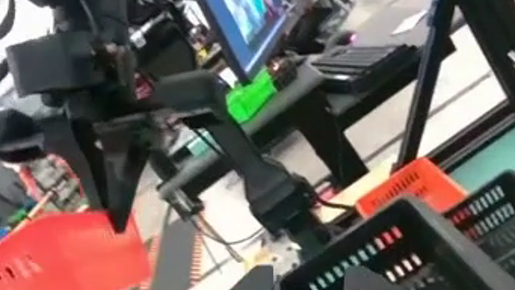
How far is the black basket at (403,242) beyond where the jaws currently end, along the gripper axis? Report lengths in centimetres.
20.5 cm

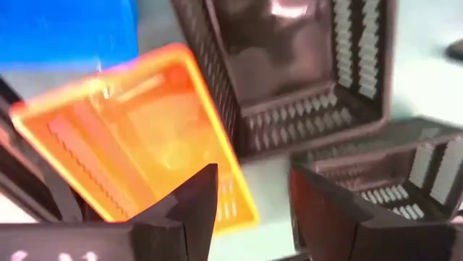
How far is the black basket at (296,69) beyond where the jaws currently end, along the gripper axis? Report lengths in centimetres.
9.9 cm

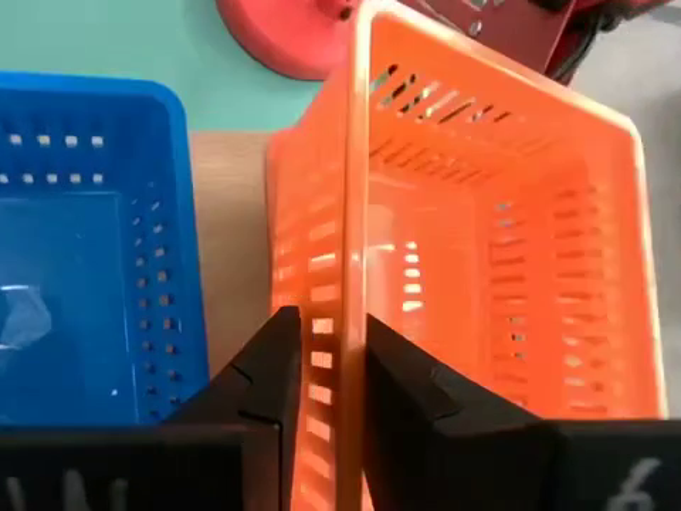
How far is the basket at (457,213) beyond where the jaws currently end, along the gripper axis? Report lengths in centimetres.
8.7 cm

